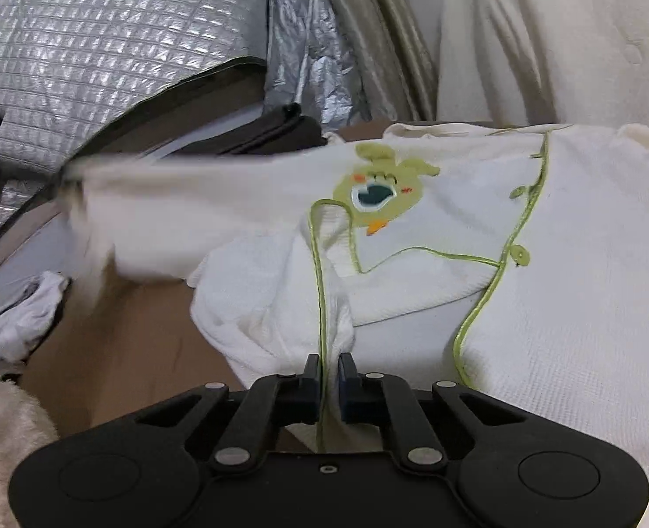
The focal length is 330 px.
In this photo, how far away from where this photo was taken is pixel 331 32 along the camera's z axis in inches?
34.48

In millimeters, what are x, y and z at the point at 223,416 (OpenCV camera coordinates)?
(-27, 39, 76)

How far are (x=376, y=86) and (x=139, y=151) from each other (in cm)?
77.4

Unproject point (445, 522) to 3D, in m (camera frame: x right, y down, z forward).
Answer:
(0.018, 0.039, 0.036)

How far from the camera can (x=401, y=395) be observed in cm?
8.1

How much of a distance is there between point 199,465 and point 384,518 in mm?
35

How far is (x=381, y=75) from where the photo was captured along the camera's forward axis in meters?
0.934

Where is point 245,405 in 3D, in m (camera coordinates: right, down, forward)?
(-0.020, 0.035, 0.075)

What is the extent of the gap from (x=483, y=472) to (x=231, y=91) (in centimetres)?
111.1

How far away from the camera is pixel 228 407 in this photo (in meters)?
0.080

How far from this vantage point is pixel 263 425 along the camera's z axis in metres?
0.065

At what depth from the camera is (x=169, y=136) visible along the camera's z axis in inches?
34.93

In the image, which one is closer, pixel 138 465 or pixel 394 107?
pixel 138 465

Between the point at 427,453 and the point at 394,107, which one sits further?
the point at 394,107

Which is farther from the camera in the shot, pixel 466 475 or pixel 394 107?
pixel 394 107

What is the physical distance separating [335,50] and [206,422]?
3.660 feet

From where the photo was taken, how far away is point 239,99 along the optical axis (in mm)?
946

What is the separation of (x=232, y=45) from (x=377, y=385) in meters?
1.044

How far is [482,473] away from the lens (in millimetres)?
44

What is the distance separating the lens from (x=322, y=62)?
914mm
